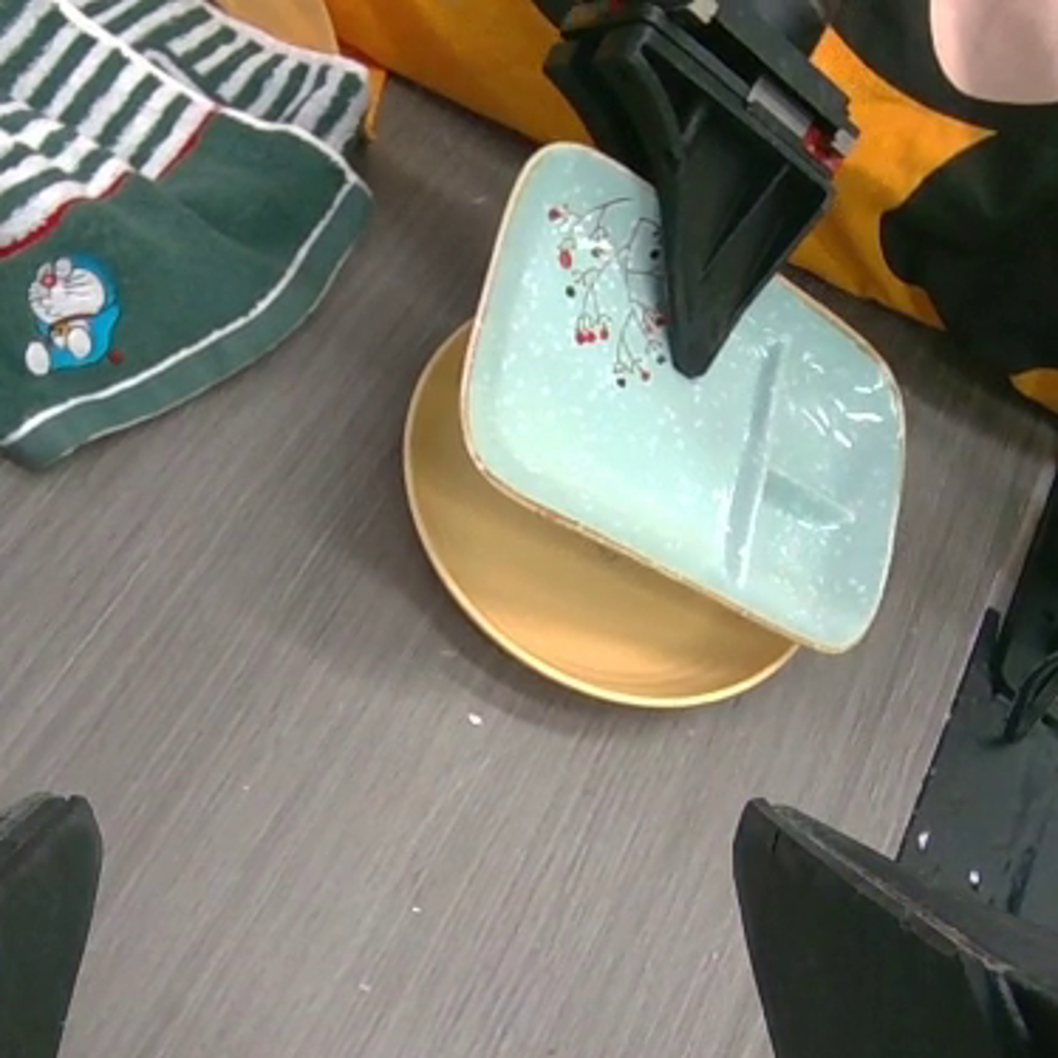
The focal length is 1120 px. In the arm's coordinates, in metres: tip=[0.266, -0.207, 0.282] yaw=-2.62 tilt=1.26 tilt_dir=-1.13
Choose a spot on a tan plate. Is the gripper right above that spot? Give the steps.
Tan plate: at (595, 620)
Going straight down, the gripper lands at: (239, 1005)
Gap right in the image ≈ 0.141 m
Gap up in the image ≈ 0.160 m
Image right, in the arm's axes = (cos(yaw), sin(yaw)) = (cos(-2.62), sin(-2.62)) = (-0.867, -0.498)
Image up, in the arm's axes = (-sin(yaw), cos(yaw)) = (0.498, -0.867)
Move = gap right × image right + gap up × image up = 0.141 × (-0.867, -0.498) + 0.160 × (0.498, -0.867) = (-0.043, -0.209) m
Goal = tip + move = (0.266, -0.207) + (-0.043, -0.209) = (0.223, -0.416) m
Distance to move = √((-0.043)² + (-0.209)²) = 0.213 m
Lined up (within 0.02 m)? 0.213 ≥ 0.02, so no
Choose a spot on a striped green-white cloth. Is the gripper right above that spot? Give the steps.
Striped green-white cloth: at (12, 224)
Going straight down, the gripper lands at: (239, 1005)
Gap right in the image ≈ -0.101 m
Gap up in the image ≈ 0.254 m
Image right, in the arm's axes = (cos(yaw), sin(yaw)) = (cos(-2.62), sin(-2.62)) = (-0.867, -0.498)
Image up, in the arm's axes = (-sin(yaw), cos(yaw)) = (0.498, -0.867)
Move = gap right × image right + gap up × image up = -0.101 × (-0.867, -0.498) + 0.254 × (0.498, -0.867) = (0.214, -0.170) m
Goal = tip + move = (0.266, -0.207) + (0.214, -0.170) = (0.480, -0.377) m
Distance to move = √(0.214² + (-0.170)²) = 0.273 m
Lined up (within 0.02 m)? 0.273 ≥ 0.02, so no
